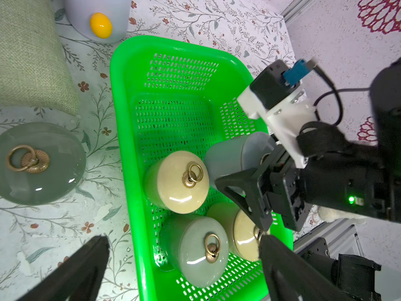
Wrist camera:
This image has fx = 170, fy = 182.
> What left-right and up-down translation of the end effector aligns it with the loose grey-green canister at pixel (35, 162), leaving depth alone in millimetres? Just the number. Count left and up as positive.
(141, 8)
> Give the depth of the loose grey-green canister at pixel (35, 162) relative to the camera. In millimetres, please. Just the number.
154
